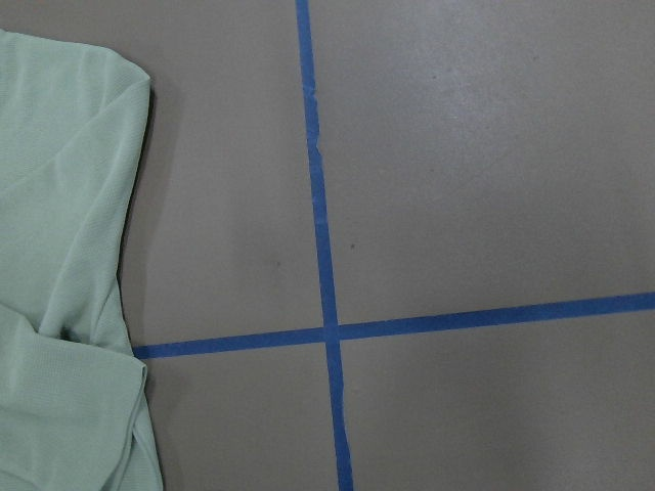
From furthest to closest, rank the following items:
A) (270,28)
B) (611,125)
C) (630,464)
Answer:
(270,28) → (611,125) → (630,464)

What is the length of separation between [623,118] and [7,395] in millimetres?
478

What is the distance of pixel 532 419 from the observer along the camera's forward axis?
280 mm

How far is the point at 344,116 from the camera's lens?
1.118 ft

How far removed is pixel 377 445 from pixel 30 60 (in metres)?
0.437

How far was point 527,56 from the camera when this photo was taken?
0.315m

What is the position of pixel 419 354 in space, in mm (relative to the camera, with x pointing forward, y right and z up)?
(302, 58, -71)

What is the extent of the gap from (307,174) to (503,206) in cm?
13.5

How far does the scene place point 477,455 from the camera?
28.5 centimetres

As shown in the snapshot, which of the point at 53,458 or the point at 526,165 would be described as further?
the point at 53,458

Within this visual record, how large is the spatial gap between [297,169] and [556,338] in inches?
7.99

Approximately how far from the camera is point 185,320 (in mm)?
346

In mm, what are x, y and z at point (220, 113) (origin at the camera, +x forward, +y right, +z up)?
(366, -84, 101)

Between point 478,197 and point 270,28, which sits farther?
point 270,28

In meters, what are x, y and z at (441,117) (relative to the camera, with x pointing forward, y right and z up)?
(0.323, 0.077, 0.087)

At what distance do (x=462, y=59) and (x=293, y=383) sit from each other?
24.9cm

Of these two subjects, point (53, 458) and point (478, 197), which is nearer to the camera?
point (478, 197)

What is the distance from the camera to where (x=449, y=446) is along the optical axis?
289 mm

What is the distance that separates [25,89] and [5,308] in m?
0.195

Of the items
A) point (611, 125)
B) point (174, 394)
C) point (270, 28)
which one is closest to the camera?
point (611, 125)

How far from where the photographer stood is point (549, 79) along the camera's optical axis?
0.309m

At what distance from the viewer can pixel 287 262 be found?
334 millimetres

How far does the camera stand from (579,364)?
279mm
